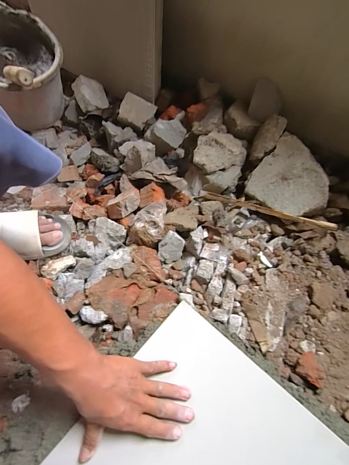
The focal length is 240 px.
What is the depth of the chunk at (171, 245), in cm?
53.2
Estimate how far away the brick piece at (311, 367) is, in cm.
38.8
